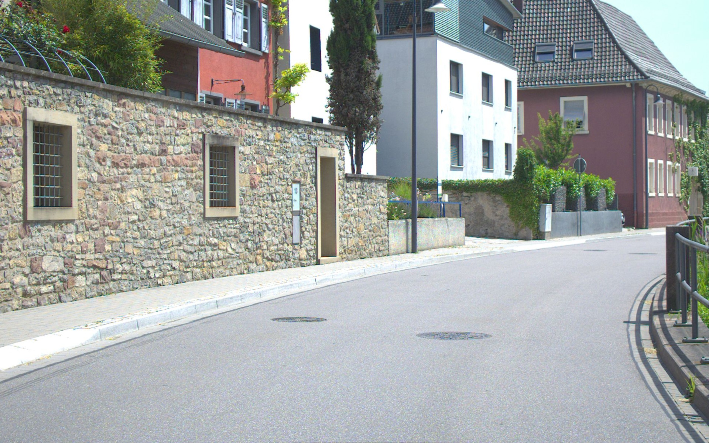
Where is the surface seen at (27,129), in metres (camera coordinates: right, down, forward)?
(-3.94, -1.05, 15.36)

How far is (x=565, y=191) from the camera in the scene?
4764 cm

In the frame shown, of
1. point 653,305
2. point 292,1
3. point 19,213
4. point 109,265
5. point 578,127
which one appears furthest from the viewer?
point 578,127

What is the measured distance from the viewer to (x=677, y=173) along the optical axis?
219 ft

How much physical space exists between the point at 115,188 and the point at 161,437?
9989mm

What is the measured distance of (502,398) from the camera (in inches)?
394

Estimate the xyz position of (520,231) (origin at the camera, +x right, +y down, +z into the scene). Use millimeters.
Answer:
(5984, 521, 45058)

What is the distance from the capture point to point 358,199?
27799 millimetres

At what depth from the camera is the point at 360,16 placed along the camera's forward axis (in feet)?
97.5

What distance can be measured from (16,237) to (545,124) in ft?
167

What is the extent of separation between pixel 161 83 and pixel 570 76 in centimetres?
4674

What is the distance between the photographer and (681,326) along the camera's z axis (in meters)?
15.0

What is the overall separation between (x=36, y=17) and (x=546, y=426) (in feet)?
35.9

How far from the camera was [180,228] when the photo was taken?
19889 mm

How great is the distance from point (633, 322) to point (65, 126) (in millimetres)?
7829

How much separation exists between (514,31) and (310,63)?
2803 centimetres

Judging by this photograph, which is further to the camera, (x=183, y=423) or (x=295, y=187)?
(x=295, y=187)

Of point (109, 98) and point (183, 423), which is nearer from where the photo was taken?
point (183, 423)

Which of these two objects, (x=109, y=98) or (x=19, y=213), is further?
(x=109, y=98)

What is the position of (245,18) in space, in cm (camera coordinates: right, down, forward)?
(-242, -447, 2869)

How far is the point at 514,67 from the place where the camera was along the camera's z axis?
5693 centimetres

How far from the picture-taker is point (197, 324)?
15545 millimetres

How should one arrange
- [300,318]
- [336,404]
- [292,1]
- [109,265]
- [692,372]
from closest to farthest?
[336,404] → [692,372] → [300,318] → [109,265] → [292,1]
